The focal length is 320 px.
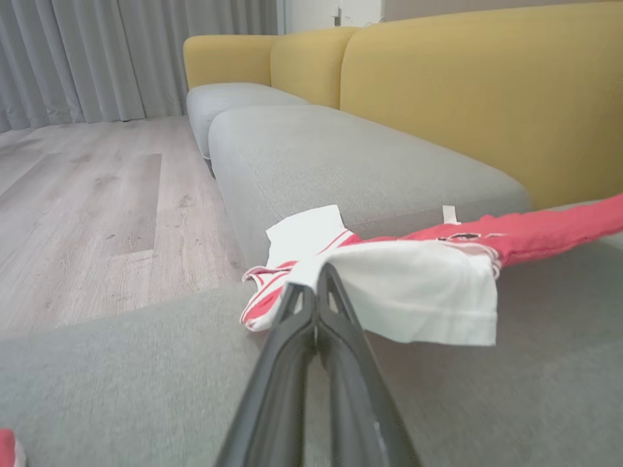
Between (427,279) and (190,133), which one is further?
(190,133)

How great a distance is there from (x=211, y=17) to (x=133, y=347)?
3.406 m

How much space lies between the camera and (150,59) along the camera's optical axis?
9.324ft

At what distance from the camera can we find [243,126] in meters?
1.023

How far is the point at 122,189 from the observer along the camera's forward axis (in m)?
1.488

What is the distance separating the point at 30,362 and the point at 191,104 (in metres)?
1.982

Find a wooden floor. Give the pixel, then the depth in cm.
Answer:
(40, 208), 130.8 cm

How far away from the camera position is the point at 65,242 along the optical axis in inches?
42.23

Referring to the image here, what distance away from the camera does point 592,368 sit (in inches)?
7.99

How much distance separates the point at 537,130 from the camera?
66.6cm

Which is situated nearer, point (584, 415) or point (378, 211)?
point (584, 415)

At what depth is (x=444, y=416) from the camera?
178 mm

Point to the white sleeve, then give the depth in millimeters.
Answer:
(417,292), 135 millimeters

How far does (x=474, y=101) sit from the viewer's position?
0.804 m

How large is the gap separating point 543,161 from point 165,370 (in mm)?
781

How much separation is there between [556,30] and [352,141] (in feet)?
1.509

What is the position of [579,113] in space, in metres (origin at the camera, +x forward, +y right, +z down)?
(0.593, 0.512, -0.230)

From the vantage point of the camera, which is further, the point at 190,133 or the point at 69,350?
the point at 190,133

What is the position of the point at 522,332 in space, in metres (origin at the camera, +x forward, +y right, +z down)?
(0.233, 0.160, 0.075)
